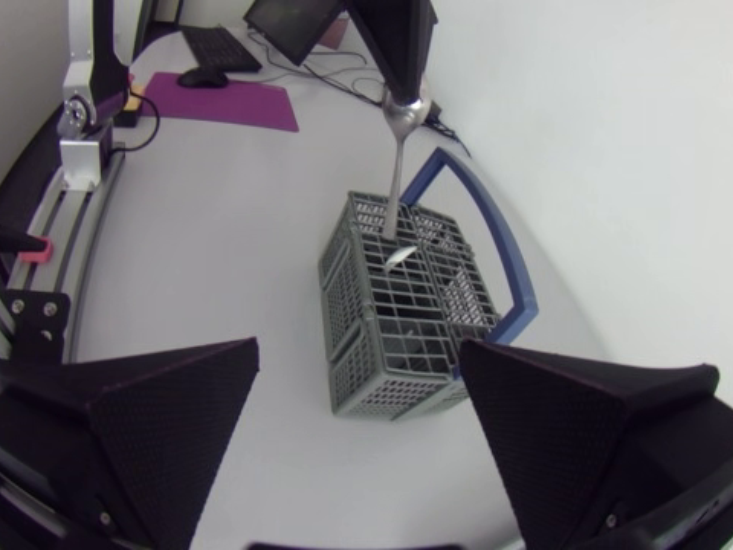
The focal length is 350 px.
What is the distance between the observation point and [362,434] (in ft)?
1.076

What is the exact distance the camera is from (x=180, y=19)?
2.891 metres

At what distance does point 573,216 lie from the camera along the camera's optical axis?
28.06 inches

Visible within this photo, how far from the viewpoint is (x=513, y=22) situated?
78.9cm

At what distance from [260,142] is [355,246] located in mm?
386

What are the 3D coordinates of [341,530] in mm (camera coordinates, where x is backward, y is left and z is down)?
(-253, 22, 233)

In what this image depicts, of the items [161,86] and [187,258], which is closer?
[187,258]

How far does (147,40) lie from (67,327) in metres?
3.834

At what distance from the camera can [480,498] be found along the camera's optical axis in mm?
320

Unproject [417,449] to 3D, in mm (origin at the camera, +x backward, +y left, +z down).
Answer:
(-338, -55, 189)

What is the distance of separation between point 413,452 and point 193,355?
12.82 inches

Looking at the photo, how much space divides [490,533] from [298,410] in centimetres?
26.2

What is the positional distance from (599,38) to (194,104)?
0.966 metres

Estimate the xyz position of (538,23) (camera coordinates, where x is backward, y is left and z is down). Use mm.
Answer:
(-714, -500, -715)

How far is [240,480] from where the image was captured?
251mm

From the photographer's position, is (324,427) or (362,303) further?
(324,427)

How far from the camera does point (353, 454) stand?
31.0 cm

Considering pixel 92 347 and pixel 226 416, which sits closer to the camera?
pixel 226 416

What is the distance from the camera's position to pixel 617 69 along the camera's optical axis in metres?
0.545

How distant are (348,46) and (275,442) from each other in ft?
7.064

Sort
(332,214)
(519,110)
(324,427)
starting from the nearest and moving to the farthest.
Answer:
(324,427) → (332,214) → (519,110)

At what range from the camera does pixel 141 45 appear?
6.099 feet

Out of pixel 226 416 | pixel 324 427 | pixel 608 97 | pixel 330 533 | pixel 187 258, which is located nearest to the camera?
pixel 226 416
